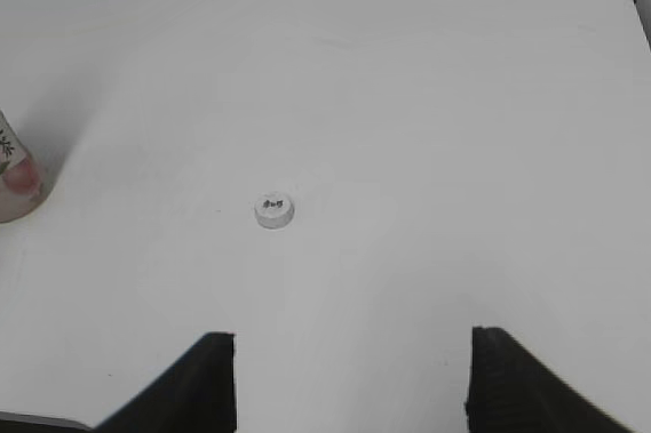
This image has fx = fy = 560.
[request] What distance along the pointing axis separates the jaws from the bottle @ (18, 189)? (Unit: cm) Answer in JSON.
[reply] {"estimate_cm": 33}
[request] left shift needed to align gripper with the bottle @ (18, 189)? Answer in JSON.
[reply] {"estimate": true}
